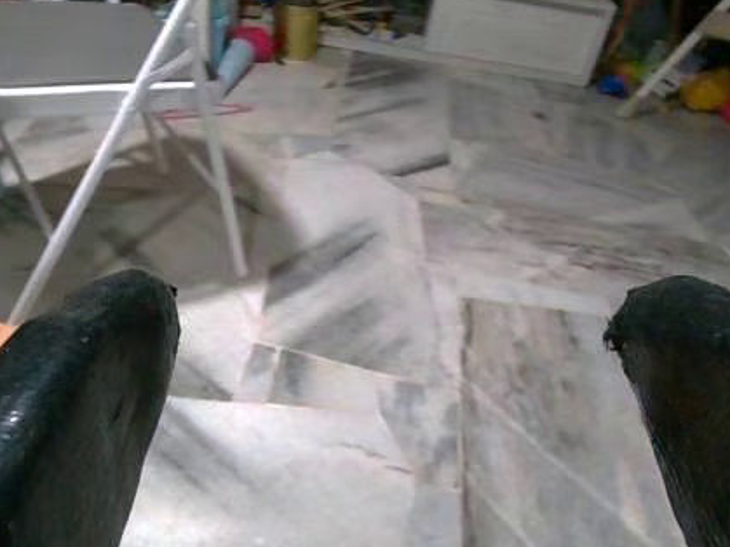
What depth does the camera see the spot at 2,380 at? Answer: 6.5 cm
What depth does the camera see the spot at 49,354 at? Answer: 6.8 cm
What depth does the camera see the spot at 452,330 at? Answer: 132.5 cm
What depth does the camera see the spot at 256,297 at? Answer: 129.6 cm
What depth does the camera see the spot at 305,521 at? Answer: 96.2 cm
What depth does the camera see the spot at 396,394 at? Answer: 117.4 cm
